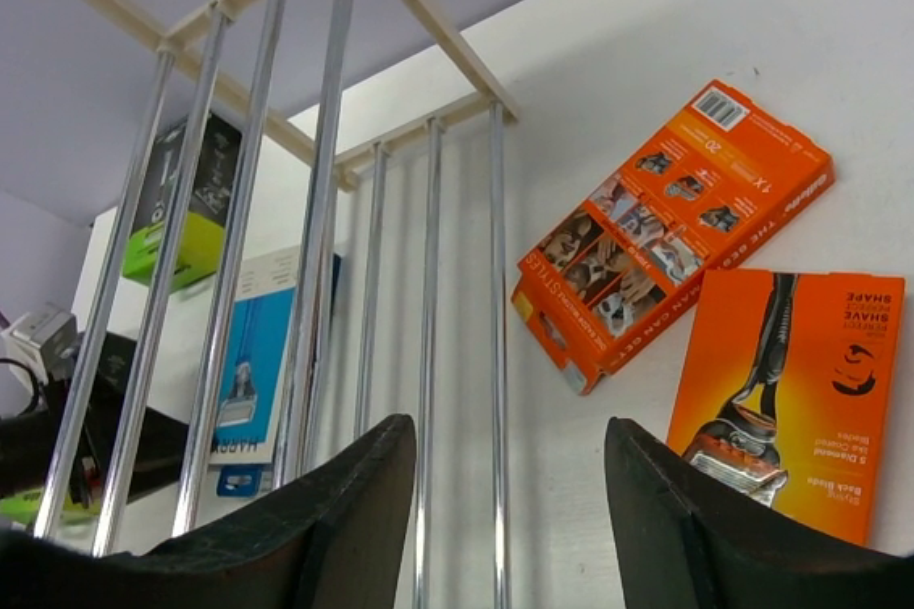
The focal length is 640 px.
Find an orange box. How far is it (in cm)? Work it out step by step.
Location: (784, 390)
Opposite edges: (682, 377), (885, 412)
Apparent span = √((885 - 682)² + (412 - 377)²) = 206 px
Physical span ≈ 9.6 cm
Depth = focal length · physical span / apparent span = 640 · 9.6 / 206 = 29.8 cm
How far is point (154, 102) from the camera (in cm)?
42.1
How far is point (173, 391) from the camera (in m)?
0.626
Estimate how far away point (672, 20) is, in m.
0.460
